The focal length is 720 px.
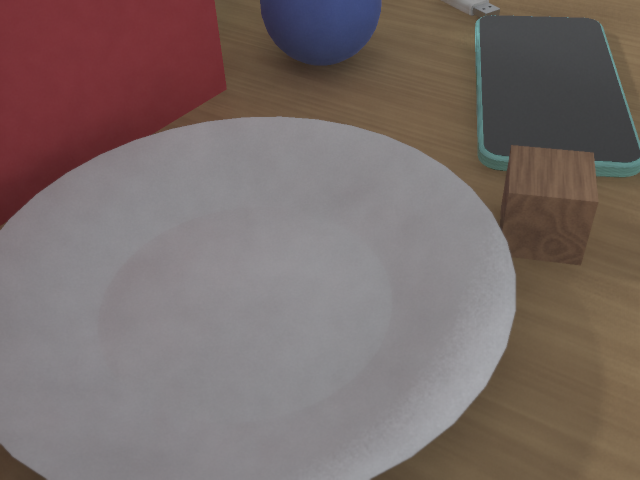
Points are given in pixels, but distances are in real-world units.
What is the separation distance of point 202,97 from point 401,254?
162mm

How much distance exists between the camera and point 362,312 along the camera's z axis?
264 mm

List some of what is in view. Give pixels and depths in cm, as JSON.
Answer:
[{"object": "plug", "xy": [474, 7], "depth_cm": 44.9}, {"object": "plate", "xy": [247, 306], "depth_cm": 26.8}]

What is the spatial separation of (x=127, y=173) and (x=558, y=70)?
23.0cm

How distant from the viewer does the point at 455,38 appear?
1.419ft

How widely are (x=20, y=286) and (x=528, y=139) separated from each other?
22.8cm

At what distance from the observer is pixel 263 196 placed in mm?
314

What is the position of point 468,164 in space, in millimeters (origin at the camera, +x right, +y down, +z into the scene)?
(69, -35, 336)

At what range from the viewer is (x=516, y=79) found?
0.377 m

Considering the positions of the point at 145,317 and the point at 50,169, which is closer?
the point at 145,317

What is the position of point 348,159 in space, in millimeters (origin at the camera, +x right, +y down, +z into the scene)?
(12, -35, 314)

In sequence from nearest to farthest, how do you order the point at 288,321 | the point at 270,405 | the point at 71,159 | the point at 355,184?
the point at 270,405 < the point at 288,321 < the point at 355,184 < the point at 71,159

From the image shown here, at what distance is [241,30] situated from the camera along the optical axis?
45.2 cm

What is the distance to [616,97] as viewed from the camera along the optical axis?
14.18 inches

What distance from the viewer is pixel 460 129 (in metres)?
0.359

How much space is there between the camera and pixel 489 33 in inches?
16.45

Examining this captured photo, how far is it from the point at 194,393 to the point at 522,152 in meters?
0.157

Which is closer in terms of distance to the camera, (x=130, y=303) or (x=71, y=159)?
(x=130, y=303)
